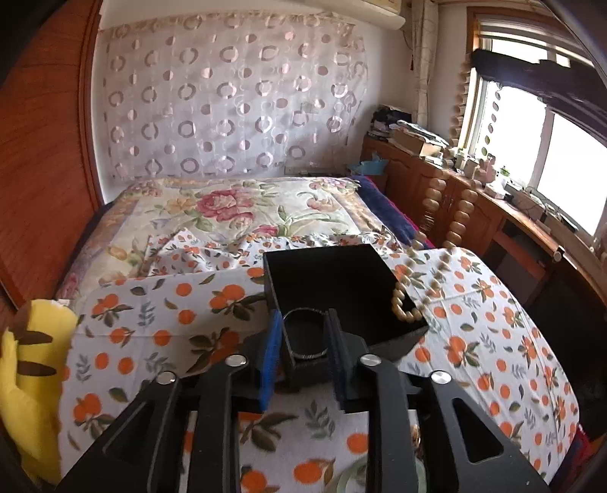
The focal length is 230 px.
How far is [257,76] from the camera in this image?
4.618 ft

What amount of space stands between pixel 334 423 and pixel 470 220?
4.692 feet

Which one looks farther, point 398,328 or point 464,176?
point 464,176

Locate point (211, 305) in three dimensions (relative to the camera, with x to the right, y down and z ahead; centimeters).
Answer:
(-10.3, 5.3, 24.5)

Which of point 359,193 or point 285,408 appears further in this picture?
point 359,193

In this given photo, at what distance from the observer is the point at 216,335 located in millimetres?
216

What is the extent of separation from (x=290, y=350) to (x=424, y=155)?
5.858 feet

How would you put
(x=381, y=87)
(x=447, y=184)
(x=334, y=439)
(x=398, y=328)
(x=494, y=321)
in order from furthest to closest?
(x=381, y=87) → (x=447, y=184) → (x=494, y=321) → (x=398, y=328) → (x=334, y=439)

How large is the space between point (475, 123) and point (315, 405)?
2229mm

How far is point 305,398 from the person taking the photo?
0.582 feet

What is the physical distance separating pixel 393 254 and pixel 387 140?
1.89 m

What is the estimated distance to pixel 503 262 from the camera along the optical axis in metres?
1.17

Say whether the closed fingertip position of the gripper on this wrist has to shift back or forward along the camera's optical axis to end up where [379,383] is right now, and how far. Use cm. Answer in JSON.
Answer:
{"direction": "back", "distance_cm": 7.0}

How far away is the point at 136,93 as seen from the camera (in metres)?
1.13

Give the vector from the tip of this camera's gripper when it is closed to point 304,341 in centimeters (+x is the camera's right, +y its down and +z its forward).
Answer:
(0.1, 4.6, 8.7)

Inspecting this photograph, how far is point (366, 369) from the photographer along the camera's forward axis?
70mm

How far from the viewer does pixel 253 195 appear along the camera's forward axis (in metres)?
1.09

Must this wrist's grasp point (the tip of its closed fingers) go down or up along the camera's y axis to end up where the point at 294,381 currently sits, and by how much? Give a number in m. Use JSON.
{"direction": "down", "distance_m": 0.062}

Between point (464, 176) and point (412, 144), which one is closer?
point (464, 176)

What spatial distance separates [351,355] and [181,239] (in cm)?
78.7

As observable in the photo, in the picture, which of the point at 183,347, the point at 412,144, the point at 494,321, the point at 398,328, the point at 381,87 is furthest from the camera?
the point at 381,87

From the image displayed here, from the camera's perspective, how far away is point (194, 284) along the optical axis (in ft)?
0.87

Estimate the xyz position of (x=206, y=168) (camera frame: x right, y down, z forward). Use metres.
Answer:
(-0.825, -0.764, 1.770)

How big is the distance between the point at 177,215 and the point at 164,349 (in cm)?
84.4

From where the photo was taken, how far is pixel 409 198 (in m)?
1.62

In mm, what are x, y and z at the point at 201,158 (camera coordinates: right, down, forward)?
(-852, -833, 1701)

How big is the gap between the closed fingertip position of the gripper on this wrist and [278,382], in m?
0.10
